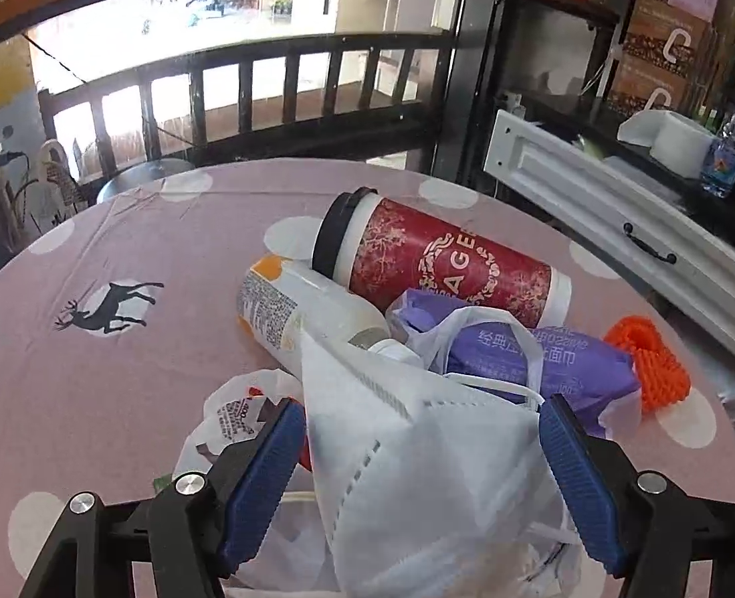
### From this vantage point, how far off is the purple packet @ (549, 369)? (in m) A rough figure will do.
0.20

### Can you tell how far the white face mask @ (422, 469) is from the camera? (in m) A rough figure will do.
0.10

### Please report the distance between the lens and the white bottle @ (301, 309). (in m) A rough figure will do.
0.23

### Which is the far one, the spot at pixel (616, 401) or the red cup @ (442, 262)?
red cup @ (442, 262)

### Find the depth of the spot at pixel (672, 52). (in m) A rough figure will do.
0.60

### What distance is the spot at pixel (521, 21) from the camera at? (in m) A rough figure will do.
1.04

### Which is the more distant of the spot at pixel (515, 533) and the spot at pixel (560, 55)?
spot at pixel (560, 55)

